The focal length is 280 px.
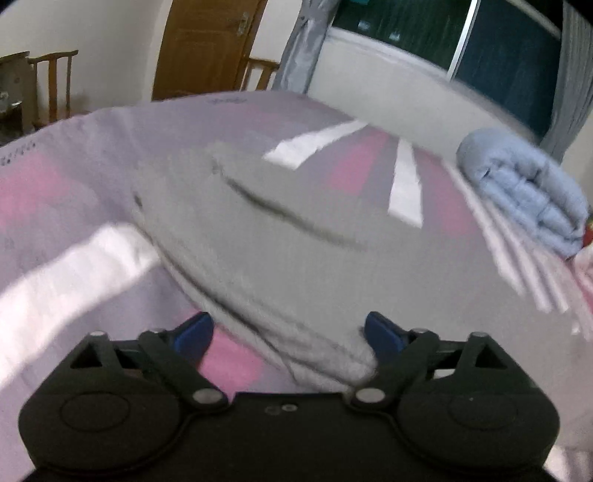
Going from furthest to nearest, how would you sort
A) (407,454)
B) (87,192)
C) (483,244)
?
(483,244), (87,192), (407,454)

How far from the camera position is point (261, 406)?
2.24 inches

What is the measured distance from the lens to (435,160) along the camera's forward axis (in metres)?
0.86

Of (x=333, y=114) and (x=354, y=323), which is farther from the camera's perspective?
(x=333, y=114)

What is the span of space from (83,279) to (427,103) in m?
1.75

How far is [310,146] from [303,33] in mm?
1278

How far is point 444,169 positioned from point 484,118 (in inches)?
37.43

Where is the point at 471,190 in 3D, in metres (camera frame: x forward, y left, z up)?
(0.687, -0.543, 0.188)

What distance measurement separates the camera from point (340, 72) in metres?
1.38

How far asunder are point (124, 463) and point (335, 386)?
12.1 cm

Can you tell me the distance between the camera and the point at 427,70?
122.0 centimetres

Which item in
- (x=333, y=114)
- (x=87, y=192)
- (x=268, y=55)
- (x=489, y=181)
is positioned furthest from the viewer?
(x=268, y=55)

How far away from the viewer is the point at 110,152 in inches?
10.65

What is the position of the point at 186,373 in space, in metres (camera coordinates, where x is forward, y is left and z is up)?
(0.069, 0.029, -0.034)

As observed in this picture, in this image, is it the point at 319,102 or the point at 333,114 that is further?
the point at 319,102

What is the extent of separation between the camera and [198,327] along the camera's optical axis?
11.8 centimetres

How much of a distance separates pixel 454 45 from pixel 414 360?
74.22 inches

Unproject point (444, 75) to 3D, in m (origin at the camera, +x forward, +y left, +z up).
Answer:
(1.198, -0.908, 1.049)

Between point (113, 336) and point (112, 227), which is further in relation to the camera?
point (112, 227)

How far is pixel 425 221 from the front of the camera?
1.191 ft

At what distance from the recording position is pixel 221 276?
6.58 inches

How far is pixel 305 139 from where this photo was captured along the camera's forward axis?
51.4cm

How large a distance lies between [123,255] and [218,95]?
0.66 meters
